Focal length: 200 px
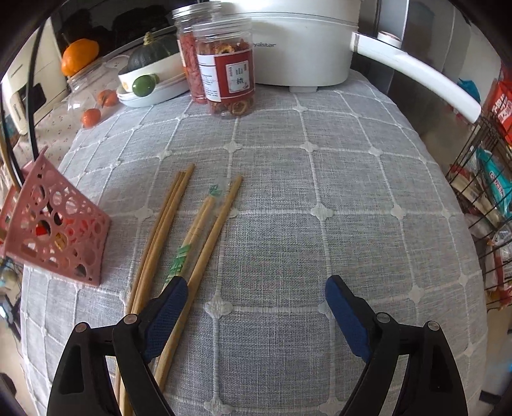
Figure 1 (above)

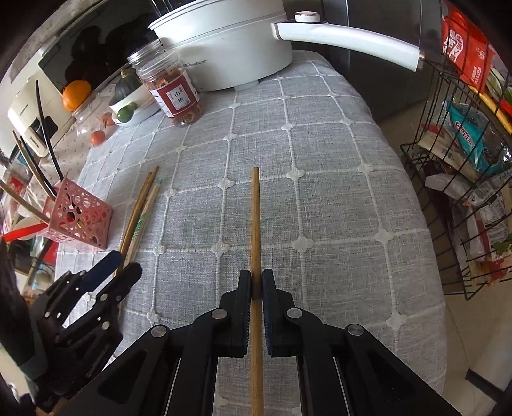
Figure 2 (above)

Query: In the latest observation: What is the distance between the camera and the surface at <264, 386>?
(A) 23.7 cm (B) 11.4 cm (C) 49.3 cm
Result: B
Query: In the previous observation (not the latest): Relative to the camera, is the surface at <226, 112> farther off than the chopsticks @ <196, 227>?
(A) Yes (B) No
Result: A
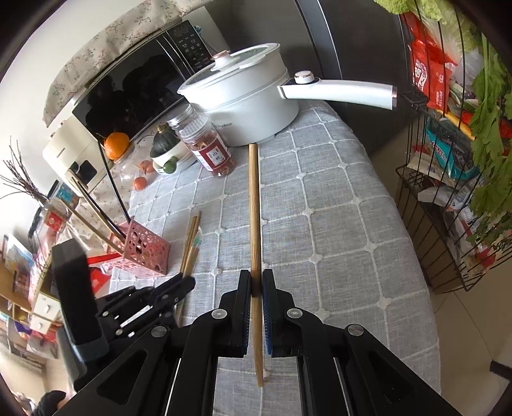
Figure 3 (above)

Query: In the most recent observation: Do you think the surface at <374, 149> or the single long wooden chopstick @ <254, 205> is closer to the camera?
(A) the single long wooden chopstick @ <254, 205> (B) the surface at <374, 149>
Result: A
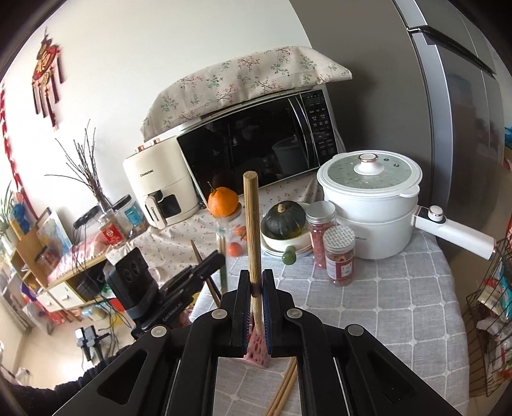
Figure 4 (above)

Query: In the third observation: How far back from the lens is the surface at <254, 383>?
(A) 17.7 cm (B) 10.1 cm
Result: A
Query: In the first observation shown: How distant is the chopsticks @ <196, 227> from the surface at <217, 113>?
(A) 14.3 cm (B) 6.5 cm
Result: A
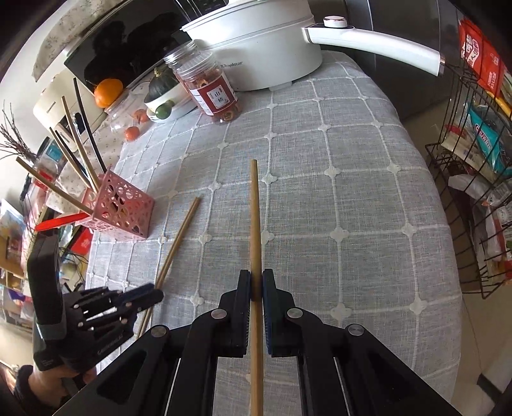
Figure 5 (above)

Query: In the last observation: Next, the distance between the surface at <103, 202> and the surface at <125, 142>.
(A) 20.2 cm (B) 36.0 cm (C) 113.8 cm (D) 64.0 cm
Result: B
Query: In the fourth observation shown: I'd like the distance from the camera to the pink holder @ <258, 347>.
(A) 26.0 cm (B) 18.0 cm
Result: A
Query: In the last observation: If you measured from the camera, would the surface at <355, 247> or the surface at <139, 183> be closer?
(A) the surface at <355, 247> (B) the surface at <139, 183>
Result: A
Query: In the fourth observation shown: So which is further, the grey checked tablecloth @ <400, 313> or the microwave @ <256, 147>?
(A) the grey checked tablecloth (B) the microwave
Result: B
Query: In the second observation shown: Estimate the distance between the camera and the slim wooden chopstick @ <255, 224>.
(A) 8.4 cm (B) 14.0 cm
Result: B
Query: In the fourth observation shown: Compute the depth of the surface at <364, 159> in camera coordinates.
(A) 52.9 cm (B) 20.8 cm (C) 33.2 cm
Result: C
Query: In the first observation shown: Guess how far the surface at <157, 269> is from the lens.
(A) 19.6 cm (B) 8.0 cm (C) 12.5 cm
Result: C
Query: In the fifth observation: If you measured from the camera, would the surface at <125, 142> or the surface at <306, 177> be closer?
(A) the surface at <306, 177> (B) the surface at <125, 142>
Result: A
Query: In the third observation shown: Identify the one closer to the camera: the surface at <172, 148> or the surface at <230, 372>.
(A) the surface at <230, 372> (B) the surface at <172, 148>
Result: A
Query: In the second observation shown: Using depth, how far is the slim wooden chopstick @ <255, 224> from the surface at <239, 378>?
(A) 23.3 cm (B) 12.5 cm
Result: B
